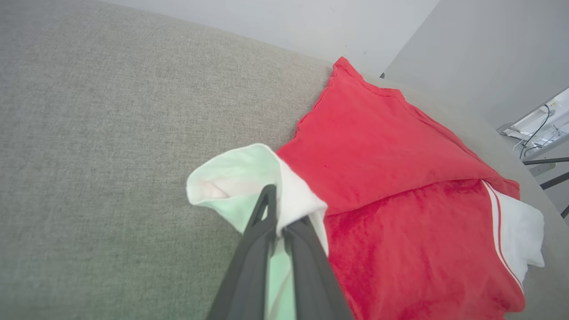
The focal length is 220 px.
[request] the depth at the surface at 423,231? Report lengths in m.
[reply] The surface at 423,231 sits about 0.199 meters away.
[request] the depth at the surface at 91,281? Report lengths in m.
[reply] The surface at 91,281 sits about 0.111 meters away.
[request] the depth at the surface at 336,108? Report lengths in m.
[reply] The surface at 336,108 sits about 0.252 meters away.
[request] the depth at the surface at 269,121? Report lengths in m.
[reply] The surface at 269,121 sits about 0.212 meters away.
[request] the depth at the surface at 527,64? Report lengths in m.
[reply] The surface at 527,64 sits about 0.726 meters away.
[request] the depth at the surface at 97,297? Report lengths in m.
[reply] The surface at 97,297 sits about 0.109 meters away.
